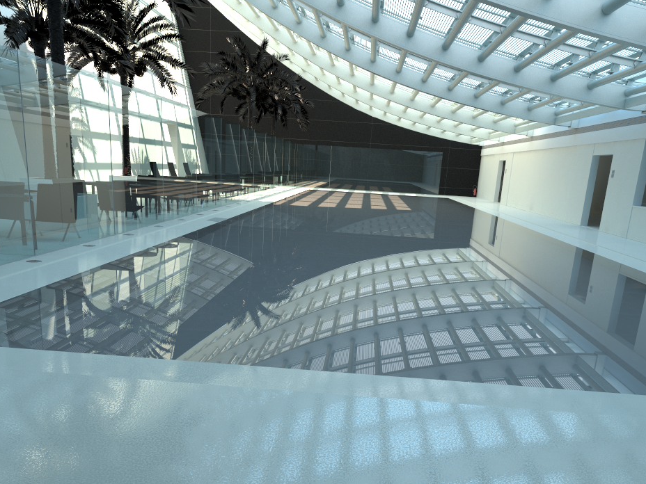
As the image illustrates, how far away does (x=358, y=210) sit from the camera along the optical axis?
894 inches

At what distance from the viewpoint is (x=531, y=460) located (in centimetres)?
312

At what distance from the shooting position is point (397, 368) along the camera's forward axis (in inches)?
186

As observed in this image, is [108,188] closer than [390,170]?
Yes

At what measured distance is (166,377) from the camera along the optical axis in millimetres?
4162

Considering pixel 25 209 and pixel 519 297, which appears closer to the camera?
pixel 519 297

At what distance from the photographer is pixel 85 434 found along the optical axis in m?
3.15

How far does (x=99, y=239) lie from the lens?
424 inches

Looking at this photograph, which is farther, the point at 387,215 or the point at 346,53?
the point at 346,53

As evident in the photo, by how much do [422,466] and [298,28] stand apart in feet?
70.6

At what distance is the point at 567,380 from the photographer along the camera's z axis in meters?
4.65

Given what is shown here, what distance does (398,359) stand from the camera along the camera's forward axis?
493 centimetres

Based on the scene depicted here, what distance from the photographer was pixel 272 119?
38614 millimetres

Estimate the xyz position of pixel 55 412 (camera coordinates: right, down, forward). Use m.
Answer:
(-1.55, 0.98, 3.41)

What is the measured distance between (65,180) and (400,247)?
6.31 meters

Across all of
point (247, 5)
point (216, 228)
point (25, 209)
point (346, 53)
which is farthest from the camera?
point (247, 5)

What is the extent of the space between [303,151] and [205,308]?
34.8 m

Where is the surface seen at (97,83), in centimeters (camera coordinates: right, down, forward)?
(-375, -259, 1080)

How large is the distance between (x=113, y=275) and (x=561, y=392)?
5.70 m

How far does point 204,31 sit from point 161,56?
19302 millimetres

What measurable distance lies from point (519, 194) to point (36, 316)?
2717cm

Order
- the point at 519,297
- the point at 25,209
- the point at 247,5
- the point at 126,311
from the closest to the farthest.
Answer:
the point at 126,311 < the point at 519,297 < the point at 25,209 < the point at 247,5

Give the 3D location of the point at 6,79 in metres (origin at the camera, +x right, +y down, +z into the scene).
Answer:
(-3.96, -1.99, 8.13)
